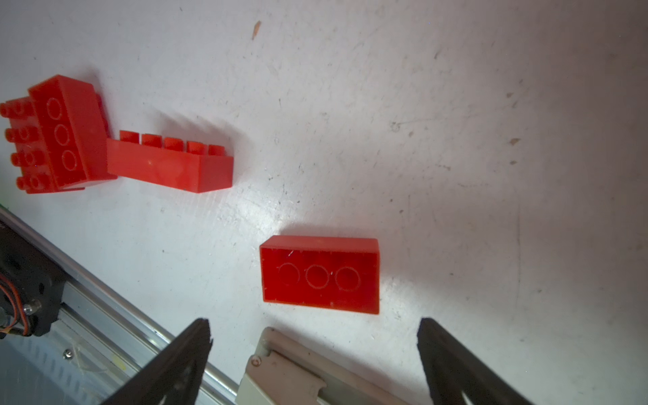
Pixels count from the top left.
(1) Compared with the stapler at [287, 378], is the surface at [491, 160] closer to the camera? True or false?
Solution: true
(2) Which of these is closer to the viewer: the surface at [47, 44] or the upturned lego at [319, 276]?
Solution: the upturned lego at [319, 276]
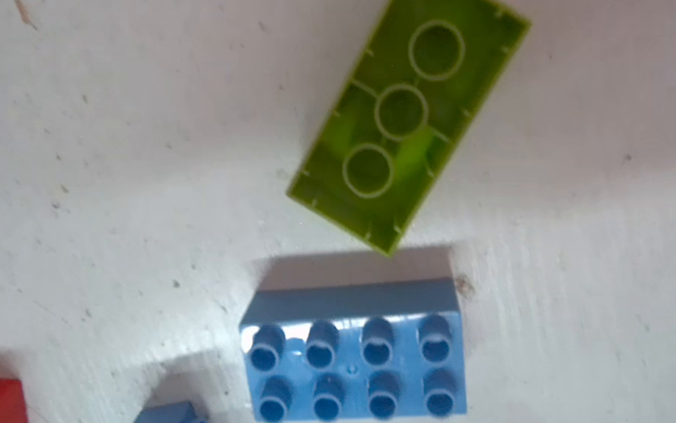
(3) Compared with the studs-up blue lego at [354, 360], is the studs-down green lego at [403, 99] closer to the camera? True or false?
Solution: true
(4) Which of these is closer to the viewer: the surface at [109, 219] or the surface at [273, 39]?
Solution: the surface at [273, 39]
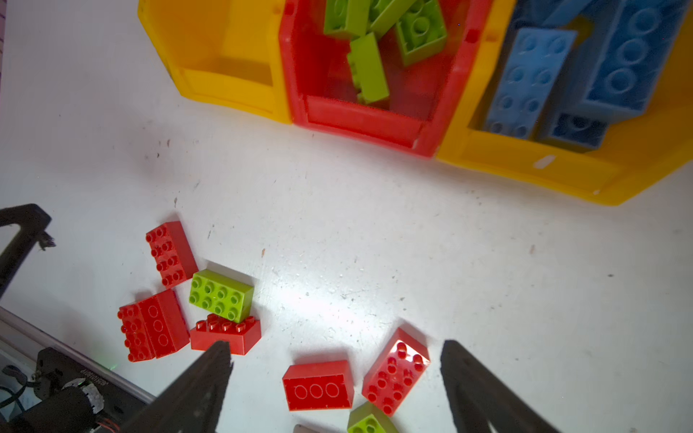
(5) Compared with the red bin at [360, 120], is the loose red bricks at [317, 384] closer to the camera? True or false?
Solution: false
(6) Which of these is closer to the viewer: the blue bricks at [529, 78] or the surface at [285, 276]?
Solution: the blue bricks at [529, 78]
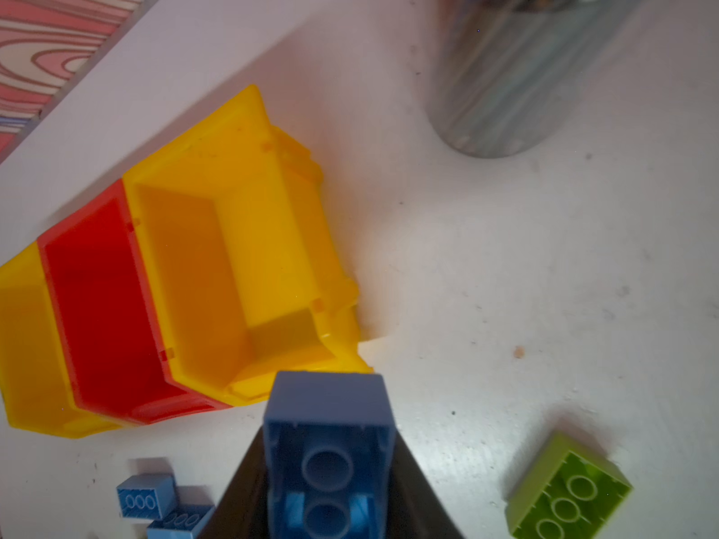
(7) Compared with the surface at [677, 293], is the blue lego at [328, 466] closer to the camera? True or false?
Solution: true
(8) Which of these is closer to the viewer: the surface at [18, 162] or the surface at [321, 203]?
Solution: the surface at [321, 203]
